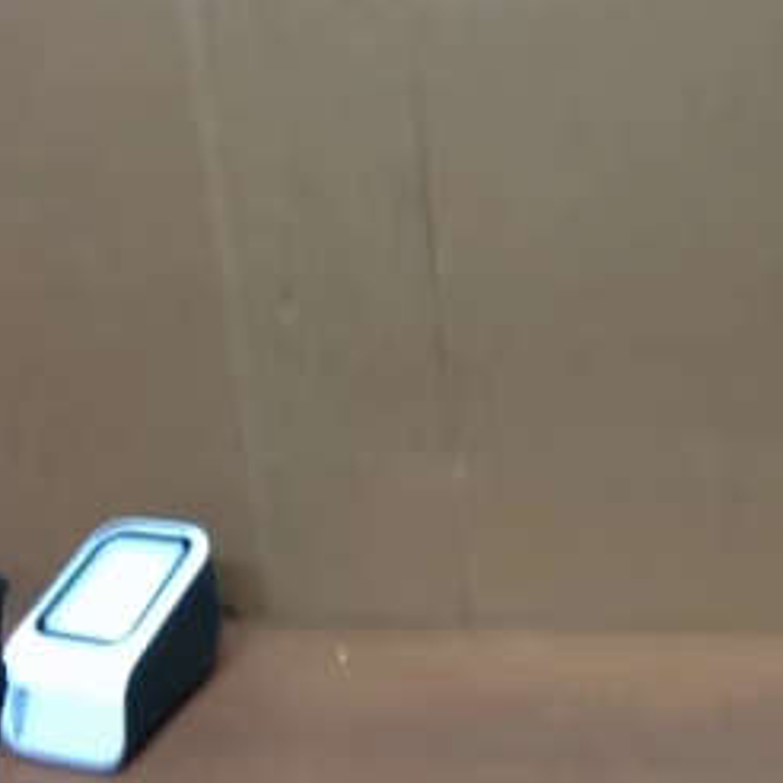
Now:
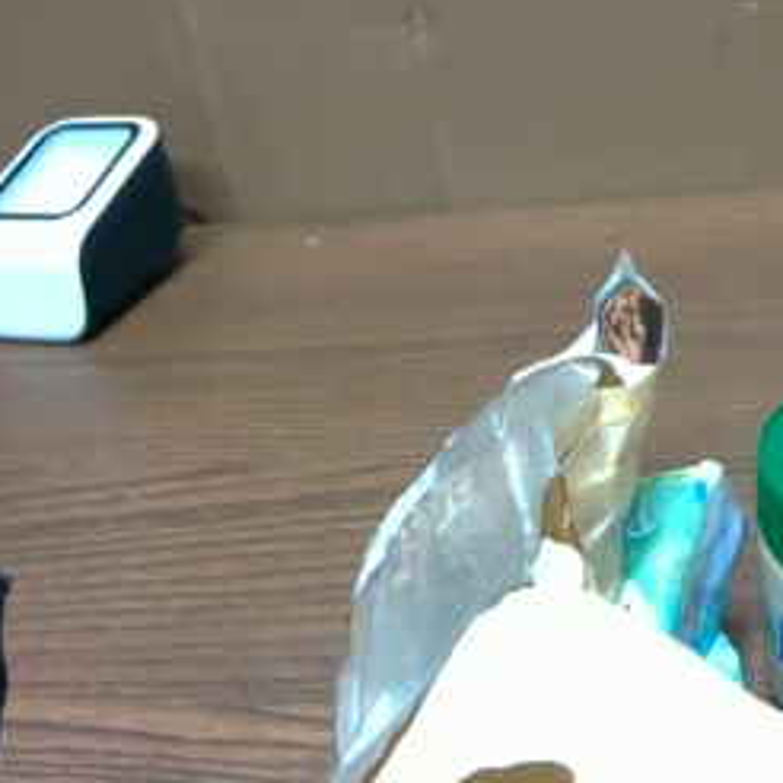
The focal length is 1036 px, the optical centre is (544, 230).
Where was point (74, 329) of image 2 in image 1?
[112, 757]
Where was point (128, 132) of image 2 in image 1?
[181, 547]
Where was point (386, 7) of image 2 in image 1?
[430, 438]
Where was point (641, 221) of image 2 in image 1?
[658, 658]
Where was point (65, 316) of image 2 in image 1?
[104, 746]
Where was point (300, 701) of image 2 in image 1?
out of view
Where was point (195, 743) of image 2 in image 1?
out of view
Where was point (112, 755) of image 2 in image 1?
out of view
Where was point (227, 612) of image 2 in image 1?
out of view
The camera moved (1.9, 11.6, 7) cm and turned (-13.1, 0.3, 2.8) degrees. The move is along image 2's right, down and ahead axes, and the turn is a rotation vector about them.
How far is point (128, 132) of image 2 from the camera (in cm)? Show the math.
Match in image 1: (181, 547)
Lens distortion: small
Without the rotation = (181, 547) rotated by (13.1, -0.3, -2.8) degrees = (200, 318)
Disparity in y = 318 - 132 = 186 px
Pixels from centre = 318 - 230 = 88 px
Depth = (focal length · move down - pixels from centre · move ahead) / disparity = (1036 · 11.6 - 88 · 7) / 186 = (12017.6 - 616) / 186 = 11401.6 / 186 = 61.3 cm
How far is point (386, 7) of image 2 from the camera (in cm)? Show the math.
Match in image 1: (430, 438)
Lens distortion: small
Without the rotation = (430, 438) rotated by (13.1, -0.3, -2.8) degrees = (431, 204)
Disparity in y = 204 - 7 = 197 px
Pixels from centre = 204 - 230 = -26 px
Depth = (focal length · move down - pixels from centre · move ahead) / disparity = (1036 · 11.6 - (-26) · 7) / 197 = (12017.6 - (-182)) / 197 = 12199.6 / 197 = 61.9 cm
